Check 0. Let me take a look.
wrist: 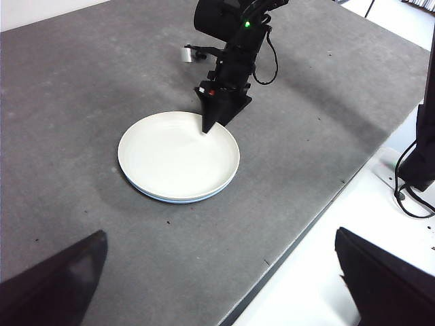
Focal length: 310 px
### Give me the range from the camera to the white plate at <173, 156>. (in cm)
54.7cm from the camera.

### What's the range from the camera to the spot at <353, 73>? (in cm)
Estimated at 78.6cm.

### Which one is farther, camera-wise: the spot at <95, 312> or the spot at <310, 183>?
the spot at <310, 183>

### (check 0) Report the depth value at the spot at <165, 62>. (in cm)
Looks like 71.8cm.

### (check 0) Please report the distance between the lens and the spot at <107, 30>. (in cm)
The camera is 76.3cm from the spot at <107, 30>.

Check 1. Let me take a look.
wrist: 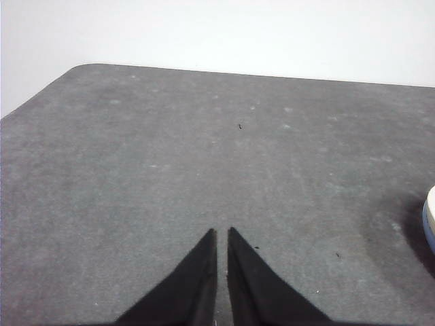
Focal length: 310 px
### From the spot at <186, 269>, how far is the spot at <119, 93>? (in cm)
roughly 52.4cm

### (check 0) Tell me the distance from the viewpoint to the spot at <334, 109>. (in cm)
69.2cm, roughly.

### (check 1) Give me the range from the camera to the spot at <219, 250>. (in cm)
It's about 27.0cm away.

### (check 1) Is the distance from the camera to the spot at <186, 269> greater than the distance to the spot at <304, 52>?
No

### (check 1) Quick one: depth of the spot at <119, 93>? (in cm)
It's about 55.8cm away.

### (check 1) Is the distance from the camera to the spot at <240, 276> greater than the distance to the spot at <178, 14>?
No

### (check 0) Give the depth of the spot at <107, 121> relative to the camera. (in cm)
About 58.5cm.

